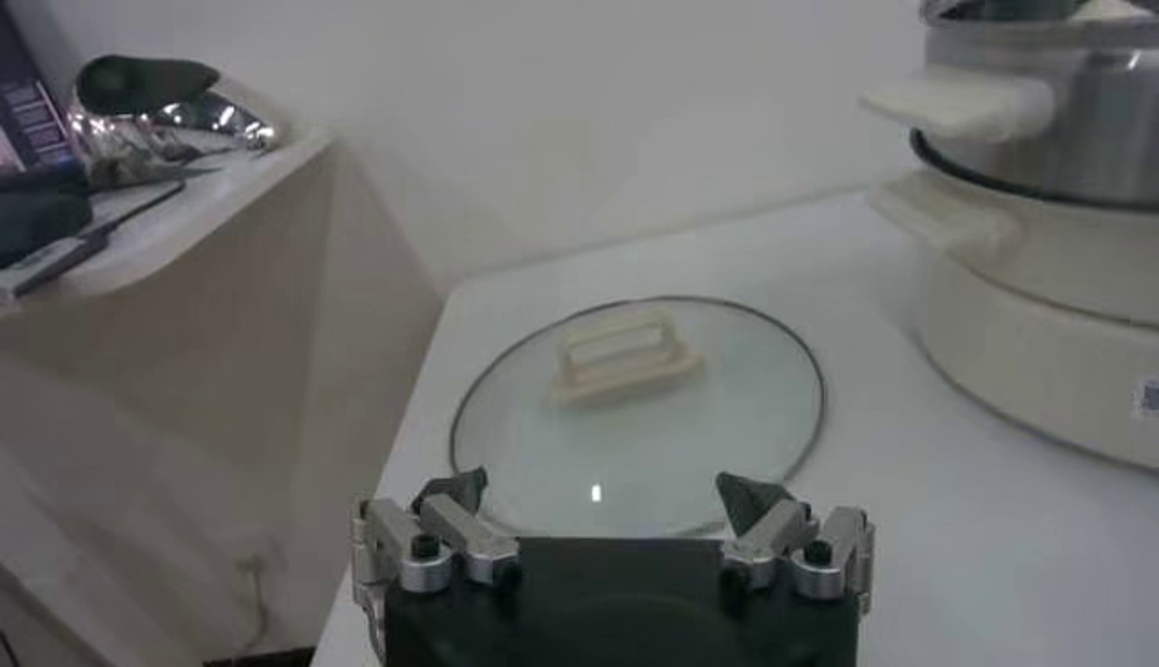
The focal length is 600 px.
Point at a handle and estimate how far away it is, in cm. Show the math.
Pixel: (987, 107)
Edge pixels: (871, 92), (1052, 116)
Size in the image = sqrt((1052 - 871)^2 + (116 - 92)^2) = 183 px
True size: about 8.3 cm
Depth = focal length * true size / size in the image = 600 * 8.3 / 183 = 27.2 cm
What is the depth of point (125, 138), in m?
0.55
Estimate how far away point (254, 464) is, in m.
0.89
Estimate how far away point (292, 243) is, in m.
0.71
